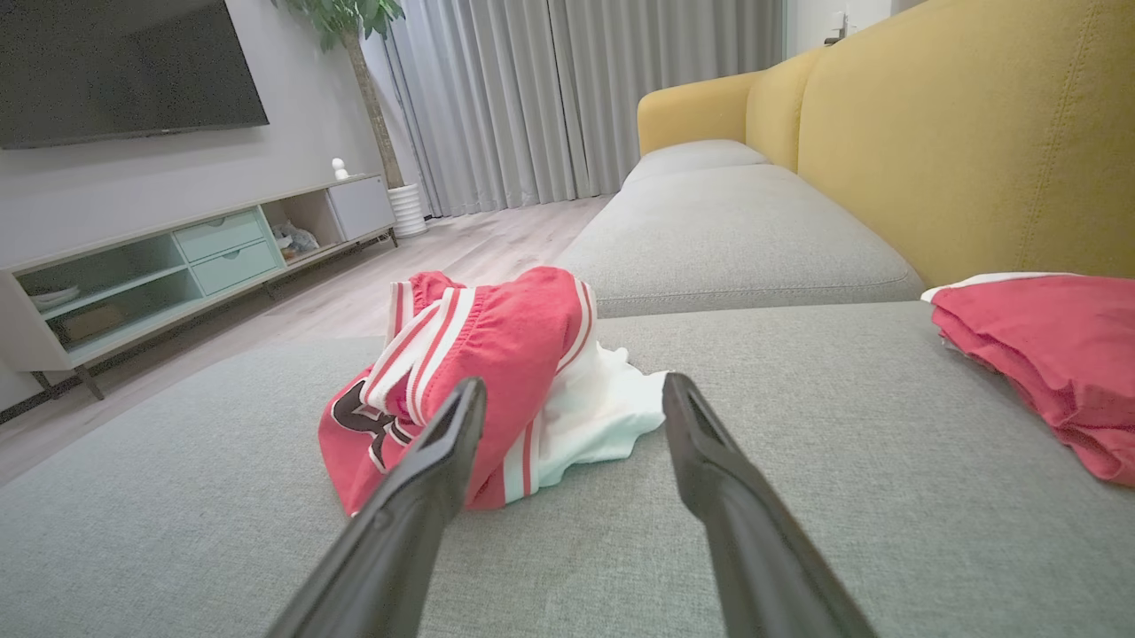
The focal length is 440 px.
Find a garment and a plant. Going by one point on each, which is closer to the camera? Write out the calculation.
Garment: at (506, 333), depth ~ 21.7 cm
Plant: at (372, 20), depth ~ 273.0 cm
Compare the depths: 21.7 < 273.0
Closer to the camera: garment
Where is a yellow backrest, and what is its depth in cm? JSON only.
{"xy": [967, 112], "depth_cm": 51.4}
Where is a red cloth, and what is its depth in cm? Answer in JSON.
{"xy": [1046, 326], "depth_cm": 24.1}
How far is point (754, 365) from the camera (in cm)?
31.8
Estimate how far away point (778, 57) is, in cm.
295.2
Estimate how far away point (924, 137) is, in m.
0.617
